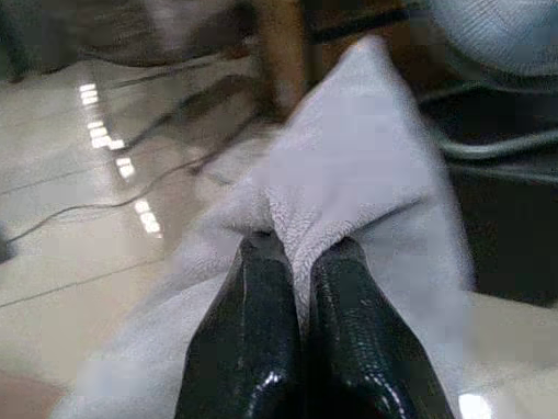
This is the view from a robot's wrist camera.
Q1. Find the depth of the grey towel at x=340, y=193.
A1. 9.9 cm

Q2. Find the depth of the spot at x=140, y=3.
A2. 99.9 cm

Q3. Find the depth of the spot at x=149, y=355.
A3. 9.3 cm

